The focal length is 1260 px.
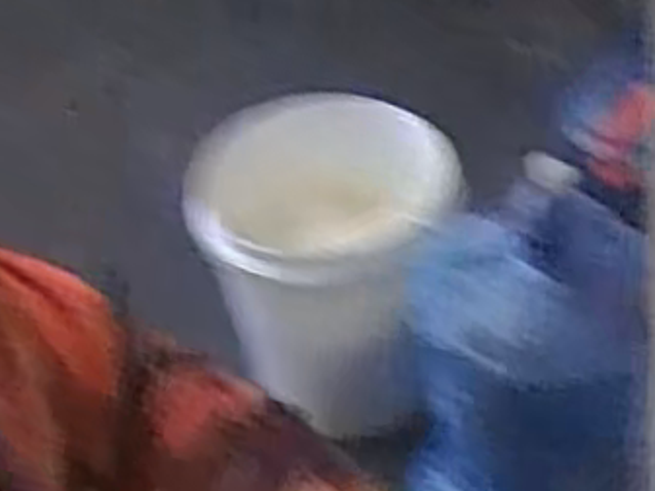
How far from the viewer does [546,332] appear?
134.1 cm

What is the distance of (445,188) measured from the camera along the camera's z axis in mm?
1580

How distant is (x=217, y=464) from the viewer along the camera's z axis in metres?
0.380

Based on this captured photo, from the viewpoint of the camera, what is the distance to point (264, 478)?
382 mm

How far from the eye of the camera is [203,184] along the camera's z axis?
5.493 feet

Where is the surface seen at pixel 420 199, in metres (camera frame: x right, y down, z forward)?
(0.116, -0.057, 1.576)

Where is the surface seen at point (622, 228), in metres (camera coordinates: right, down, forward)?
(0.316, -0.019, 1.323)

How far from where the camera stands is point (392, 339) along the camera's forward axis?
4.683ft

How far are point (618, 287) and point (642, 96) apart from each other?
0.336 meters

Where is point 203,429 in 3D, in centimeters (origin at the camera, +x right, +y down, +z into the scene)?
(-3.7, 5.6, 38.7)

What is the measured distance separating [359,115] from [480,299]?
366mm

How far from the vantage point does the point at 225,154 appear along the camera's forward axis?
1.676 meters

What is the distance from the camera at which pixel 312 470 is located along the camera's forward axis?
389mm

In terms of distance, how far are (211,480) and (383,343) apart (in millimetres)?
1063

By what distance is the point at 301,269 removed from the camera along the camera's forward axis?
1.494 meters
